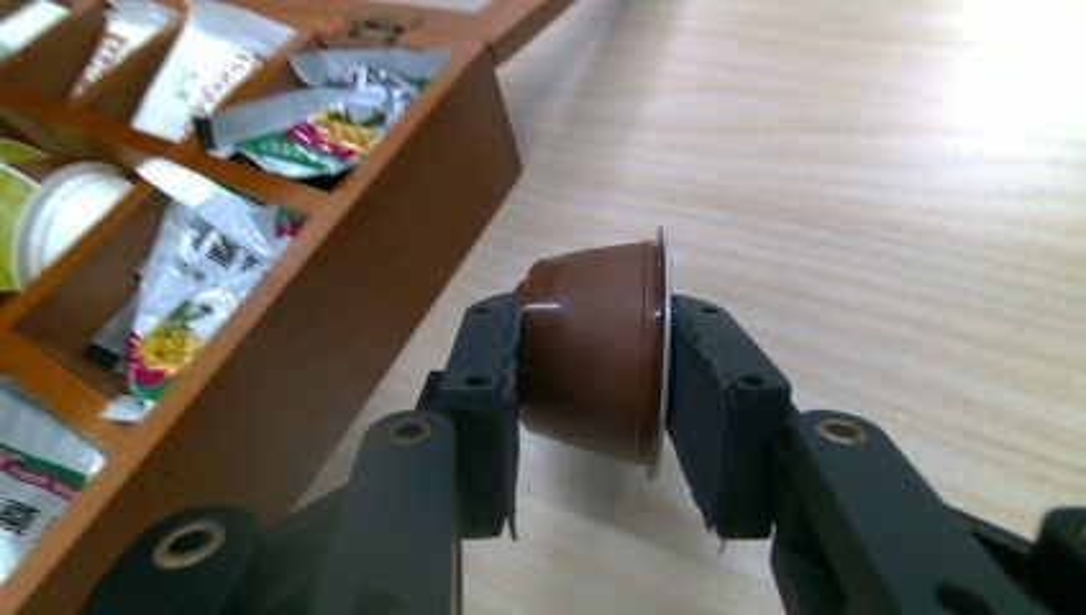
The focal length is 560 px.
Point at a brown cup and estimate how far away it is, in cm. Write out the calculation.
Position in the image: (592, 298)
Endpoints: (590, 252), (597, 452)
Span in the image = √((597 − 590)² + (452 − 252)²) = 200 px
True span ≈ 3.9 cm
Depth = focal length × true span ÷ span in the image = 560 × 3.9 ÷ 200 = 10.9 cm
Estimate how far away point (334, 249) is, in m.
0.133
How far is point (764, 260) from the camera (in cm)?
16.4
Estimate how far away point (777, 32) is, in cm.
21.6
